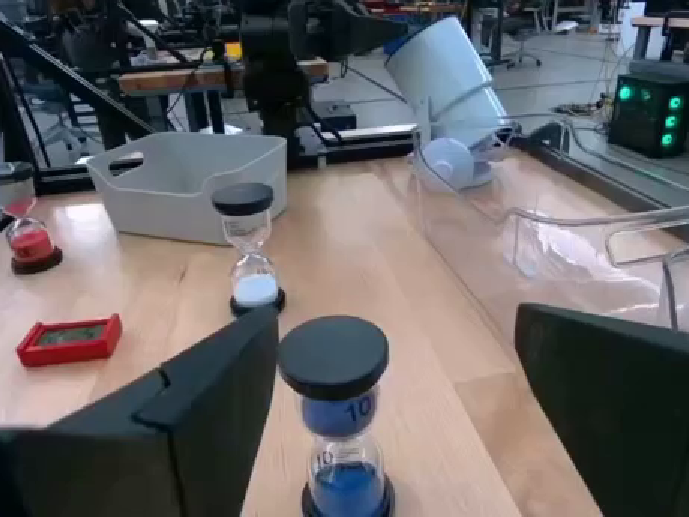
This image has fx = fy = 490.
alignment offset from the tool axis to the flat red card at column 69, row 338: left 22.4 centimeters, down 13.5 centimeters
range to the flat red card at column 69, row 338: 35.9 centimeters
